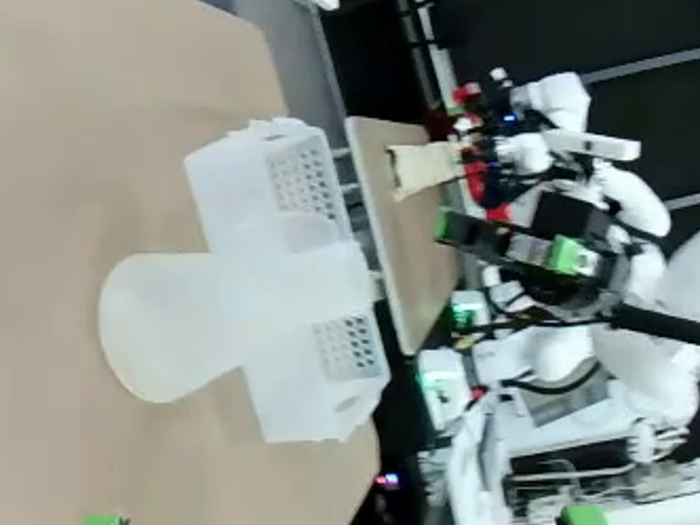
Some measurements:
Input: I need to know which is nearer the camera, the point at (435, 325) or the point at (292, 273).
Output: the point at (292, 273)
Input: Depth estimate for the point at (585, 422), please. [centimetres]
Output: 341 cm
Input: The point at (357, 363) closer than 200 cm to the lens?
Output: yes
Input: Does the point at (429, 315) or the point at (671, 49) sit farther from the camera?
Output: the point at (671, 49)
Input: What depth does the camera see the point at (631, 114) at? [centimetres]
Output: 407 cm
Input: I need the actual distance from the point at (631, 114) to the point at (292, 273), not the on-screen one. [centimetres]
Output: 405 cm
